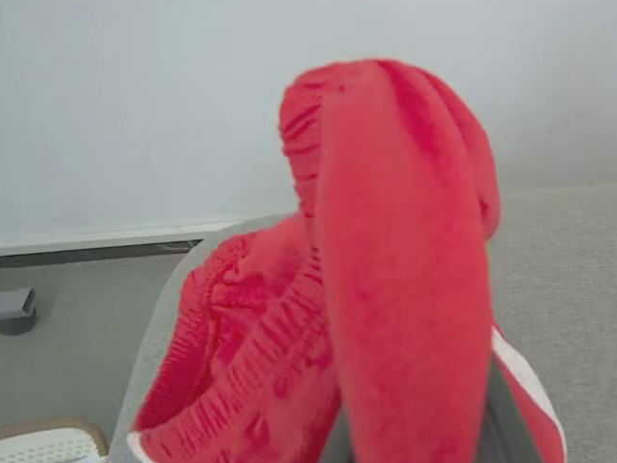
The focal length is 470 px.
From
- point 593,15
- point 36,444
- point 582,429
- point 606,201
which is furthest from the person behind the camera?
point 36,444

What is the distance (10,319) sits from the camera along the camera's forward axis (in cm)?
89.2

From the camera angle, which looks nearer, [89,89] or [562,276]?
[562,276]

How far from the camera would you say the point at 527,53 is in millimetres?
485

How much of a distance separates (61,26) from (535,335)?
1.866 feet

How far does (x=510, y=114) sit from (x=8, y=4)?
0.559 metres

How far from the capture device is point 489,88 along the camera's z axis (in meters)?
0.526

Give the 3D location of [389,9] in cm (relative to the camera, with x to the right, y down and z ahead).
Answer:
(8.3, -23.0, 48.1)

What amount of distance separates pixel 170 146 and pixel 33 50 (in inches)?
6.86

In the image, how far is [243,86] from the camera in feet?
1.911

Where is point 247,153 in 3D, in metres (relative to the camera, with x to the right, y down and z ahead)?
(-0.078, -0.105, 0.669)

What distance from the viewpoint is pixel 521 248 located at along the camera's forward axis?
30.1 centimetres

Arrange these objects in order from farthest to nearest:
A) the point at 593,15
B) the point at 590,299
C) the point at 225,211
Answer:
the point at 225,211 > the point at 593,15 > the point at 590,299

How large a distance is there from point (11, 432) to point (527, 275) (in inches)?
24.08

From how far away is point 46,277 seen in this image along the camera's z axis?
956mm

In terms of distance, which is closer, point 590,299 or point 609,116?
point 590,299

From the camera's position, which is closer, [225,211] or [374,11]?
[374,11]

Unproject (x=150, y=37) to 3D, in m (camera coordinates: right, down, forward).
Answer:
(-0.165, -0.209, 0.554)

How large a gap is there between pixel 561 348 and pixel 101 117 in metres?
0.609

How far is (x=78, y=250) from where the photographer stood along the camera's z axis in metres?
0.903

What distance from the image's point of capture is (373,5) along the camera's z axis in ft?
1.575

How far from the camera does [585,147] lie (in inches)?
22.34

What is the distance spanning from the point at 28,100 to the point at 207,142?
0.210m
